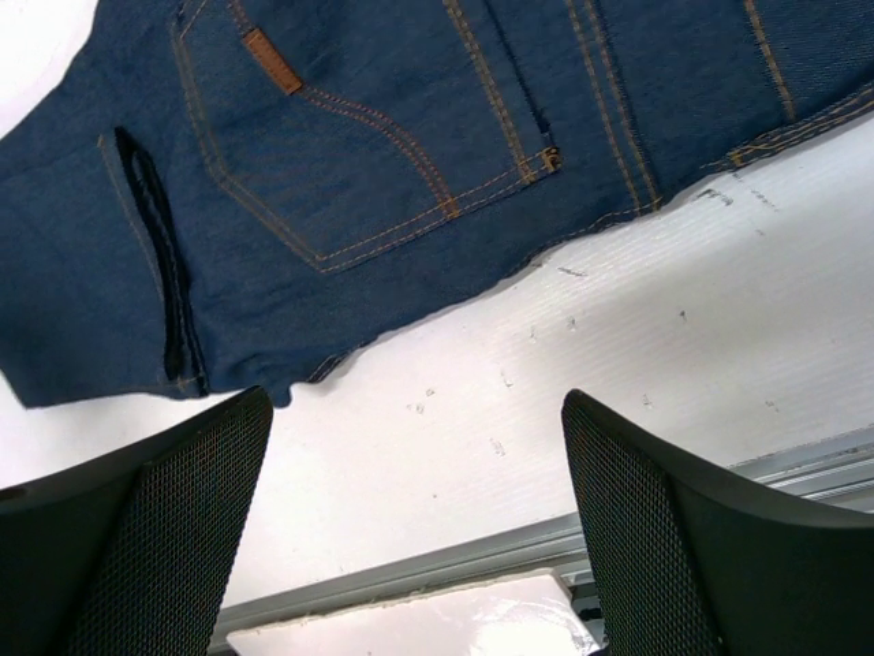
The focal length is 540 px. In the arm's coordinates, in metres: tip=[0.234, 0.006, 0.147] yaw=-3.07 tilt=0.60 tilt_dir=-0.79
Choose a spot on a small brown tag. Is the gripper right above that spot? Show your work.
Small brown tag: at (256, 41)
Where the gripper would land: (539, 259)
Offset right in the image ≈ -0.137 m
Offset up in the image ≈ 0.097 m
Image right, in the arm's axes = (cos(yaw), sin(yaw)) = (cos(-3.07), sin(-3.07)) = (-0.997, -0.072)
Image up, in the arm's axes = (-sin(yaw), cos(yaw)) = (0.072, -0.997)
Move = offset right × image right + offset up × image up = -0.137 × (-0.997, -0.072) + 0.097 × (0.072, -0.997) = (0.144, -0.087) m
Target = tip + move = (0.234, 0.006) + (0.144, -0.087) = (0.378, -0.081) m
Distance to move = √(0.144² + (-0.087)²) = 0.168 m
Lined up (within 0.02 m)? 0.168 ≥ 0.02, so no
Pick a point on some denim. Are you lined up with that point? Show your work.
Denim: at (216, 231)
Where the gripper would land: (539, 259)
Offset right in the image ≈ -0.180 m
Offset up in the image ≈ 0.002 m
Image right, in the arm's axes = (cos(yaw), sin(yaw)) = (cos(-3.07), sin(-3.07)) = (-0.997, -0.072)
Image up, in the arm's axes = (-sin(yaw), cos(yaw)) = (0.072, -0.997)
Move = offset right × image right + offset up × image up = -0.180 × (-0.997, -0.072) + 0.002 × (0.072, -0.997) = (0.180, 0.011) m
Target = tip + move = (0.234, 0.006) + (0.180, 0.011) = (0.414, 0.017) m
Distance to move = √(0.180² + 0.011²) = 0.180 m
Lined up (within 0.02 m)? 0.180 ≥ 0.02, so no
